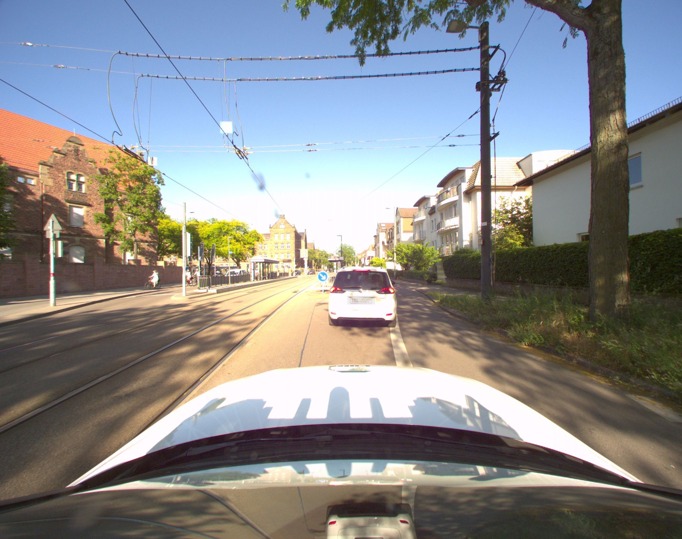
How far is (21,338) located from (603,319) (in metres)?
12.7

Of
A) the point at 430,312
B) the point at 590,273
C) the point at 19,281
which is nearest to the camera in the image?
the point at 590,273

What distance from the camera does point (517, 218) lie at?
1824 cm

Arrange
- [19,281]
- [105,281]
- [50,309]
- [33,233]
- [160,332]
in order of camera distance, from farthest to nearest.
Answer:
[33,233] > [105,281] > [19,281] > [50,309] > [160,332]

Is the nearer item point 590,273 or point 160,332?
point 590,273

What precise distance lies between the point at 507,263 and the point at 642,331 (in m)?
9.19

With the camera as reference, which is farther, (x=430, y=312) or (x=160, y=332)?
(x=430, y=312)

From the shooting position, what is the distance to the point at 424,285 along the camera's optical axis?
2271 cm

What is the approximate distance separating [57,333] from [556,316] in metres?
12.1

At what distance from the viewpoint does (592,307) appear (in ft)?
12.7

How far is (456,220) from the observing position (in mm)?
25732

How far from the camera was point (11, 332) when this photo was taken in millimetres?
7001

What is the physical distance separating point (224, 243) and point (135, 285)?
93.8ft

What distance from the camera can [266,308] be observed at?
10419 mm

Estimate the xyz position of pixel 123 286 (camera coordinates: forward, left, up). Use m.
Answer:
(23.12, 20.14, -1.64)

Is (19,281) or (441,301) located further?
(19,281)

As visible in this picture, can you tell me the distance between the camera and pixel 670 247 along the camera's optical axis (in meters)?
6.17

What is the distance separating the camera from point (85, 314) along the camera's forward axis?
9822 millimetres

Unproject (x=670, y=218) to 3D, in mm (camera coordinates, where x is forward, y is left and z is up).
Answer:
(9973, -12669, 1901)

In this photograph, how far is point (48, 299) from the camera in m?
13.9

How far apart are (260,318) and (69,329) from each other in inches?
203

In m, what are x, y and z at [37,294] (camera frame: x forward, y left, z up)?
(15.69, 18.97, -1.63)

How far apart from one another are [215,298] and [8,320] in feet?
24.9
